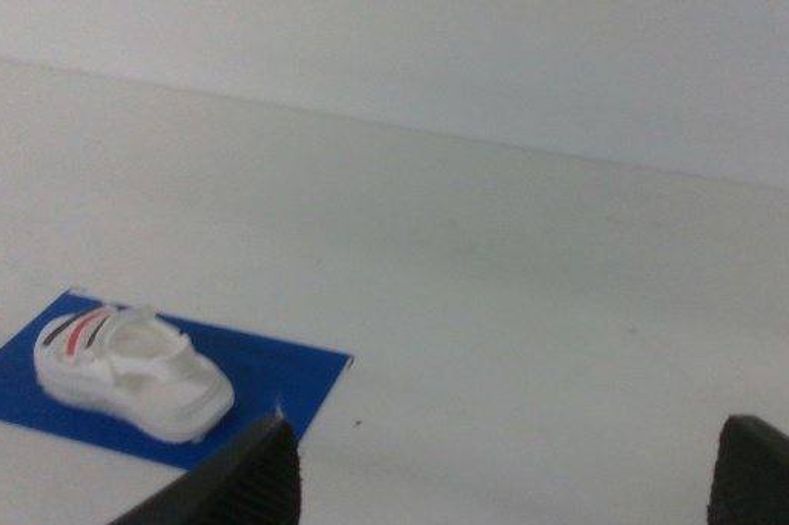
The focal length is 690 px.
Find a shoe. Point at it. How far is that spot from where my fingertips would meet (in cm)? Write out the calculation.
Where the fingertips would meet: at (511, 459), depth: about 11.9 cm
Shoe: at (123, 369), depth: about 35.0 cm
Forward = object depth - fingertip depth = 35.0 - 11.9 = 23.1 cm
Right of the fingertips: about -18.2 cm
Down from the fingertips: about 1.6 cm
Distance = sqrt(forward^2 + right^2 + down^2) = sqrt(23.1^2 + (-18.2)^2 + 1.6^2) = 29.5 cm
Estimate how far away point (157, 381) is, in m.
0.353
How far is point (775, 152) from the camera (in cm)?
57.8
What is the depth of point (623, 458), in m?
0.370
